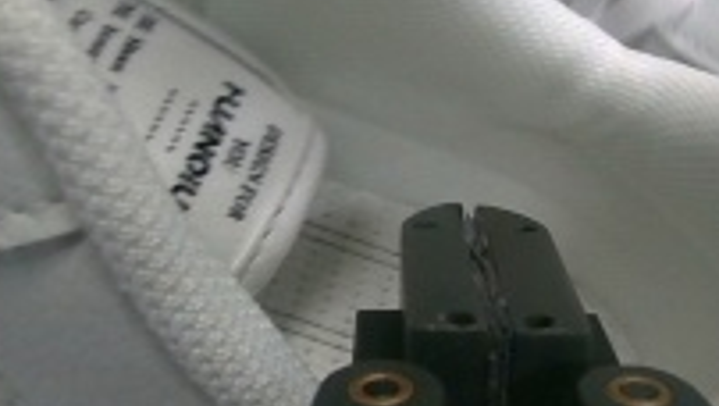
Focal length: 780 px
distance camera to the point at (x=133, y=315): 9.0 cm
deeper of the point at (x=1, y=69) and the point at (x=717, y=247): the point at (x=717, y=247)
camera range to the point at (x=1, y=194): 8.7 cm
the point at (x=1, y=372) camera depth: 9.7 cm
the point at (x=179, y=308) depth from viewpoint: 8.8 cm
